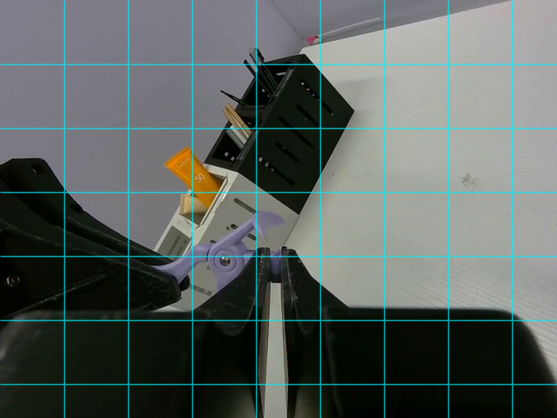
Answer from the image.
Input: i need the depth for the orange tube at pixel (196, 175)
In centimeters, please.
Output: 48.4
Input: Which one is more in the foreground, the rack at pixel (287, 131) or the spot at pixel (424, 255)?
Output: spot at pixel (424, 255)
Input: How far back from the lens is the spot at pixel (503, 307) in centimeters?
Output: 28.5
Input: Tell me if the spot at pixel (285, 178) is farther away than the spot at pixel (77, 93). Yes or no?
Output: No.
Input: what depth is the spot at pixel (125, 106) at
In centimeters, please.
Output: 62.4
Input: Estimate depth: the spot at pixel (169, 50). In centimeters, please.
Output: 64.3
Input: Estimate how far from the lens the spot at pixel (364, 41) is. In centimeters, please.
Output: 61.6
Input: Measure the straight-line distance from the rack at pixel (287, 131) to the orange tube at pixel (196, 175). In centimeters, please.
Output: 14.2
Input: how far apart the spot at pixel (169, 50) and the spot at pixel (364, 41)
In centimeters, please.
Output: 36.2
